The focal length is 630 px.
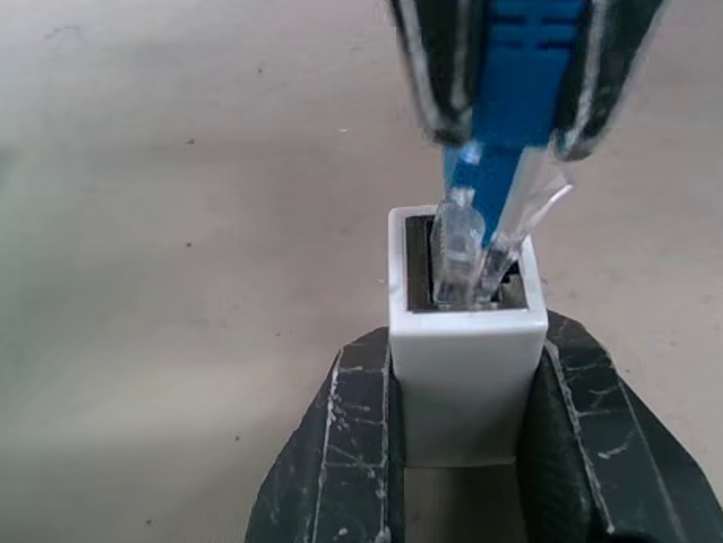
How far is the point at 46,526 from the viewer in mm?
89

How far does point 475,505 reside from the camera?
0.273ft

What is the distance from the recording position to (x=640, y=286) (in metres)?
0.105

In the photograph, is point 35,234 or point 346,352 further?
point 35,234

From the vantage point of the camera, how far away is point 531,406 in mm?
78

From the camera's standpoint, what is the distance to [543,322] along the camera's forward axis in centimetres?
7.1

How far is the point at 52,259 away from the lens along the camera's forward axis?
0.123m

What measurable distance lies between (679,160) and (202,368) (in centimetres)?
10.1

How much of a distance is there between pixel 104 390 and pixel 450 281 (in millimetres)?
62

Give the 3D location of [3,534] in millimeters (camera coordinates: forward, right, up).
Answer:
(88, -51, -37)

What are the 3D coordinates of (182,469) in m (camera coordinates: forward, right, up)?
(0.092, -0.026, -0.029)

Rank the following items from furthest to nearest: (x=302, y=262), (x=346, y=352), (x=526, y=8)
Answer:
(x=302, y=262) → (x=346, y=352) → (x=526, y=8)

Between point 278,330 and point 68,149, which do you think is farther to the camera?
point 68,149

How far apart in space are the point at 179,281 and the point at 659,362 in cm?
8.3

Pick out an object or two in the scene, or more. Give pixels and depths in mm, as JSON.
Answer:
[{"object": "white coupler", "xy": [463, 376], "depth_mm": 76}]

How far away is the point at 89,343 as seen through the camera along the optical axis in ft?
0.356

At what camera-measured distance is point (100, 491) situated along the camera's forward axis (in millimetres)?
91

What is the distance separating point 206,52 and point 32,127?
45mm
